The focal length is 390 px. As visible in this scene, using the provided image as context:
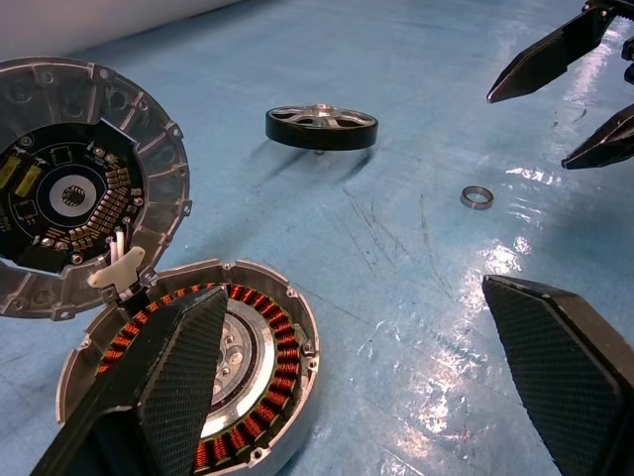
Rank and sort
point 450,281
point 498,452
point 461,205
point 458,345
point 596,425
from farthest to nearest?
point 461,205 → point 450,281 → point 458,345 → point 498,452 → point 596,425

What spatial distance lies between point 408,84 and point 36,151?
342mm

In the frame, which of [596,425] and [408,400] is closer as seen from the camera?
[596,425]

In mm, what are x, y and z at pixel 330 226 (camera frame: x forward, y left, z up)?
(242, -9, 9)

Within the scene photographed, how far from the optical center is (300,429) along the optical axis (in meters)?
0.138

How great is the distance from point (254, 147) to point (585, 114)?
11.11 inches

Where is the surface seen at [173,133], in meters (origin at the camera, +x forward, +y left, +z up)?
(0.144, 0.052, 0.040)

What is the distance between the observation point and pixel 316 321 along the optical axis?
195mm

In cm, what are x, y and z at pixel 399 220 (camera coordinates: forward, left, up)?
(24.4, -5.2, 1.3)

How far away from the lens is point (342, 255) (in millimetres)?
225

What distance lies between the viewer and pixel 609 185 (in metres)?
0.258

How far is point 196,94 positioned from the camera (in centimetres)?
38.8

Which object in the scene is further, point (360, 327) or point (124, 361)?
point (360, 327)

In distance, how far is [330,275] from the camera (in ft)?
0.707

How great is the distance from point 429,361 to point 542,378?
10.3 centimetres

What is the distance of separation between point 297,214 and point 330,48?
0.308 m

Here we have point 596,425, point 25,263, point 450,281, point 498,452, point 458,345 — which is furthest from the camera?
point 450,281

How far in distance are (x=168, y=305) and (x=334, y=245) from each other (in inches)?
5.95

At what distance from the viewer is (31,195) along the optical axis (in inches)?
4.73

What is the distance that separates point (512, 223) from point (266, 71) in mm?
305

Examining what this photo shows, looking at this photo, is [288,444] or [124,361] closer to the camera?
[124,361]

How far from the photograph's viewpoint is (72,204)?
0.130 meters

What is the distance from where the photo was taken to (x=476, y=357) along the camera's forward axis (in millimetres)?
179
